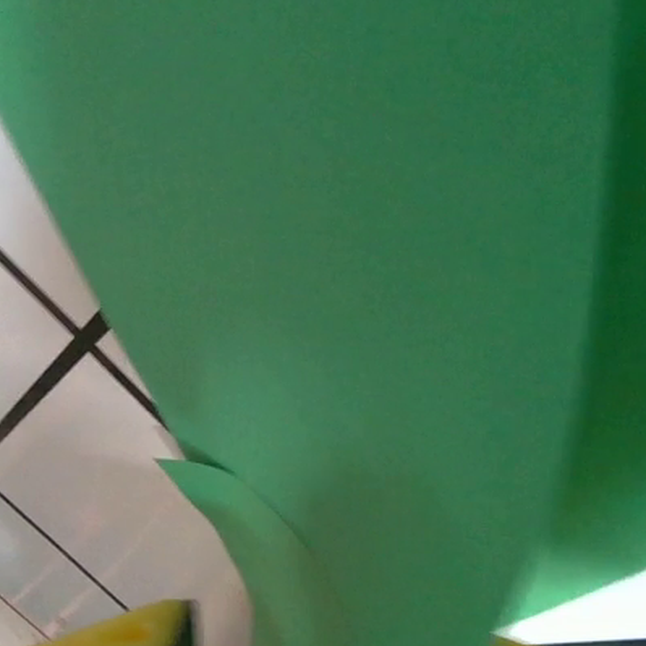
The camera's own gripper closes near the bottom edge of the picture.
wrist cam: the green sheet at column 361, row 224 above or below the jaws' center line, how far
Up by 2.2 in

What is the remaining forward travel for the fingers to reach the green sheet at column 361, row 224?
Approx. 0.5 in

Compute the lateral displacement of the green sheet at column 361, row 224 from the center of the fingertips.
Right by 0.4 in

